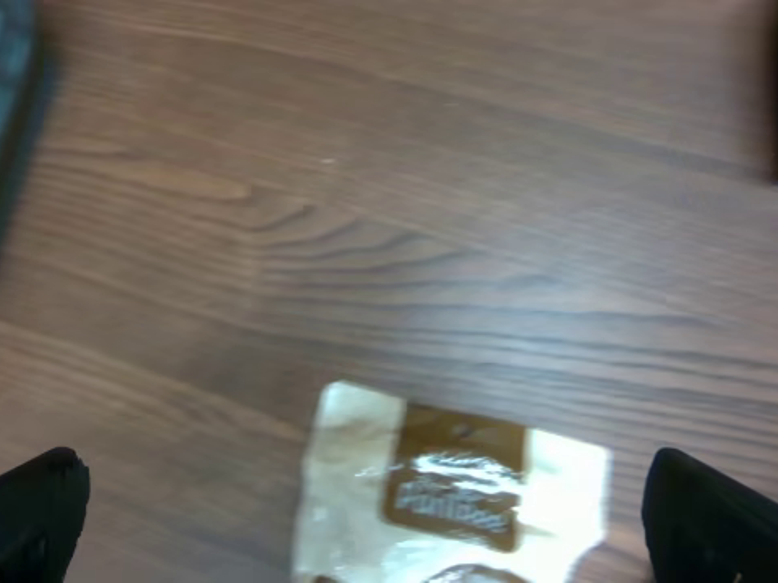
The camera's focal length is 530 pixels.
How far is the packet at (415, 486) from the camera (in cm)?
28.5
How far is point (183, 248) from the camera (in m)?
0.317
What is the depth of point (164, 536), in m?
0.296
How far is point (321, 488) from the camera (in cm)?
29.3
